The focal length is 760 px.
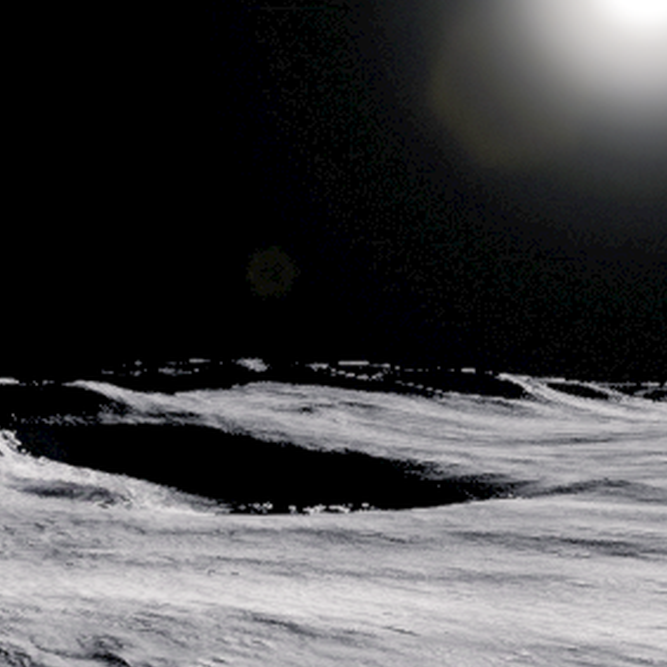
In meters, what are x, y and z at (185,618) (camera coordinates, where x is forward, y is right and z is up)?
(21.93, -4.51, -8.66)

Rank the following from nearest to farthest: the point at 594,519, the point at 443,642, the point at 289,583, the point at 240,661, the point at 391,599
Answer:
the point at 240,661
the point at 443,642
the point at 391,599
the point at 289,583
the point at 594,519

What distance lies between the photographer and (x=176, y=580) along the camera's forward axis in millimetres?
33071

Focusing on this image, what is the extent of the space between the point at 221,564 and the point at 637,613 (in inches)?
795

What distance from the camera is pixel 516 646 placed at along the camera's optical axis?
21386mm

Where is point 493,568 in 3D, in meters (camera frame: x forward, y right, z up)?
(44.48, 8.23, -13.34)

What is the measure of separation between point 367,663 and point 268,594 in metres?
12.2

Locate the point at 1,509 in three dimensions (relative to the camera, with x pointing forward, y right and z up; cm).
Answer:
(6074, -2892, -1573)

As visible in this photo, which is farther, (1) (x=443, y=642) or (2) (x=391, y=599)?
(2) (x=391, y=599)

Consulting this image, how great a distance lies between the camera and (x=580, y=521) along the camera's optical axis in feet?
216

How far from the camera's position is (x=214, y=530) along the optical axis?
55.3 m

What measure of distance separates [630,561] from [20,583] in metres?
35.6

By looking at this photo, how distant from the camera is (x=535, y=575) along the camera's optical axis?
139 ft

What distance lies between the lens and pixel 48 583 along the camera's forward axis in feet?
96.5

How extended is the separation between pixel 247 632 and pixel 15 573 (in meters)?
17.8

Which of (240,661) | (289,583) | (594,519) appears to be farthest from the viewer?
(594,519)

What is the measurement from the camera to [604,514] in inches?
2781

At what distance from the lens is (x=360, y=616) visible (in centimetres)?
2519

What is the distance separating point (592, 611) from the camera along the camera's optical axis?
30.6 meters

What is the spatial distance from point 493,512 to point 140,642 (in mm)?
55648

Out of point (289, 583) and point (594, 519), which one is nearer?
point (289, 583)

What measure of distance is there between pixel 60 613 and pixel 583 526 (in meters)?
50.2
